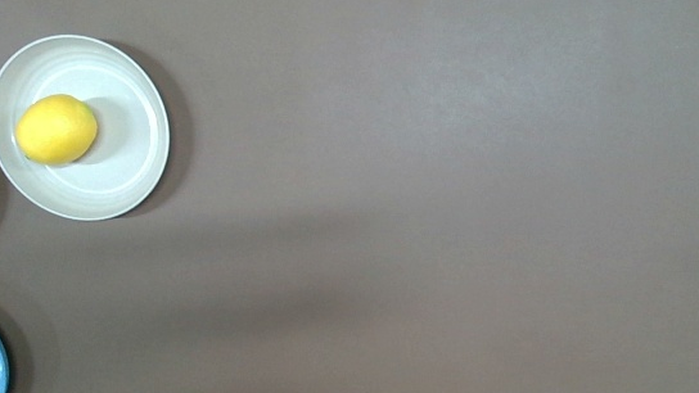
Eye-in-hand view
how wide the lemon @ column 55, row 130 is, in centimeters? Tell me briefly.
The breadth of the lemon @ column 55, row 130 is about 7.8 cm.
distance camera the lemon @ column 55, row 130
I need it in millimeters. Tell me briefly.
In this image, the depth of the lemon @ column 55, row 130 is roughly 499 mm.
